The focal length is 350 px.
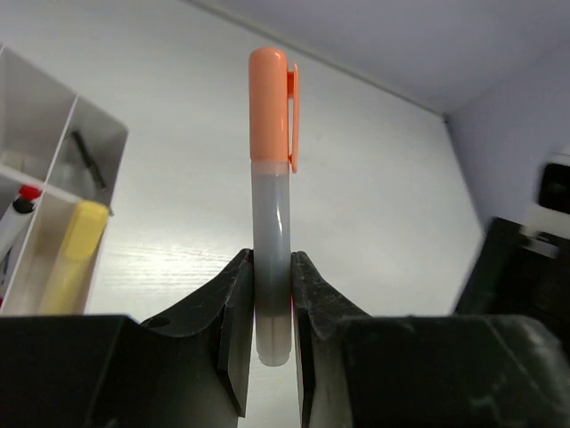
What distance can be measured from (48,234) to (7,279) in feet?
0.14

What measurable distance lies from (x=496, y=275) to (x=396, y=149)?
526 mm

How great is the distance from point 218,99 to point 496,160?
702 mm

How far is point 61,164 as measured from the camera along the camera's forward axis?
33.7 centimetres

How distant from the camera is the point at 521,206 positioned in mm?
787

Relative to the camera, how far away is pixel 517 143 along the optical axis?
0.81 metres

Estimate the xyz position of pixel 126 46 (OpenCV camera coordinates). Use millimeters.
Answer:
(-206, -220, 441)

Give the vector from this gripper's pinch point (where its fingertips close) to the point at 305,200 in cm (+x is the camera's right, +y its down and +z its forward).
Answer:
(3.3, -4.4, 36.7)

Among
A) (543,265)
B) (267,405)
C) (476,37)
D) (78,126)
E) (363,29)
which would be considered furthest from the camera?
(476,37)

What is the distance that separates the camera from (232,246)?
0.42 m

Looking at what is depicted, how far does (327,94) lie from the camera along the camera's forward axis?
0.65 meters

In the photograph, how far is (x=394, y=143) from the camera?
2.351ft

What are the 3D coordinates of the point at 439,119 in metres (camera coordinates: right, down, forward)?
(0.389, -0.254, 0.887)

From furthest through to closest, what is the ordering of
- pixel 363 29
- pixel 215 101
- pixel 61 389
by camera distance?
1. pixel 363 29
2. pixel 215 101
3. pixel 61 389

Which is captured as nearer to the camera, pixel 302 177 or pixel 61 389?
pixel 61 389

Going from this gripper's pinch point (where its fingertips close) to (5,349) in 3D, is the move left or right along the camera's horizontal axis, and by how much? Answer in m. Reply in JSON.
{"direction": "left", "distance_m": 0.021}

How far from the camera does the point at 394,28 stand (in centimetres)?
68.6

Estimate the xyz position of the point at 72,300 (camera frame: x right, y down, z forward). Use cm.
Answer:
(-16.2, 6.1, 25.9)

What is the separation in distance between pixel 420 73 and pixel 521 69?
0.25 metres

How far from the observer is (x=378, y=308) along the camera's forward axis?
0.52 m

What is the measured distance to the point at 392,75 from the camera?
80.4cm

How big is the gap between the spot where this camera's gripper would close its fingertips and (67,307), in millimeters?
198

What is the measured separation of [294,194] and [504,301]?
1.037 feet

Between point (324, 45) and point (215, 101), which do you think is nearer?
point (215, 101)

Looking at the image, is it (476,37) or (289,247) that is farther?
(476,37)

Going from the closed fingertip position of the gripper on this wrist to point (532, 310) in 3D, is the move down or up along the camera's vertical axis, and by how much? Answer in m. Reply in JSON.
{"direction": "down", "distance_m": 0.045}
